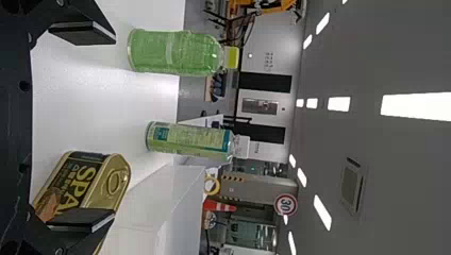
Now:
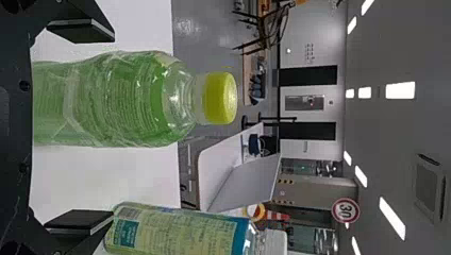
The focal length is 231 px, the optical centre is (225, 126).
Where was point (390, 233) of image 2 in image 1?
[320, 226]
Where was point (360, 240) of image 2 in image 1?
[295, 233]
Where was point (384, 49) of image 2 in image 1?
[331, 67]
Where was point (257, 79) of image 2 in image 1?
[219, 77]
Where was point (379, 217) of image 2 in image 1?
[312, 212]
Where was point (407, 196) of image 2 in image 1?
[336, 193]
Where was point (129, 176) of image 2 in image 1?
[157, 108]
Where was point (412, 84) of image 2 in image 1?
[348, 99]
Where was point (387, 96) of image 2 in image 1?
[329, 107]
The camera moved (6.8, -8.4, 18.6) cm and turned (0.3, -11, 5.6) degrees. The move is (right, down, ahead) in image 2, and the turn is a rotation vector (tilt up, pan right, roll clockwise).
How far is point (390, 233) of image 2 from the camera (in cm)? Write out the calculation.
Match in image 1: (320, 226)
Lens distortion: small
Corrected for the turn = (320, 226) rotated by (-0.3, 11, -5.6) degrees = (388, 226)
Parallax in y = 226 − 233 = -7 px, too small to triangulate
Depth by eye ≈ 445.3 cm
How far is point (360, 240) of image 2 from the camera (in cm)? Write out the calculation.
Match in image 1: (295, 233)
Lens distortion: small
Corrected for the turn = (295, 233) rotated by (-0.3, 11, -5.6) degrees = (359, 234)
Parallax in y = 234 − 240 = -6 px, too small to triangulate
Depth by eye ≈ 654.5 cm
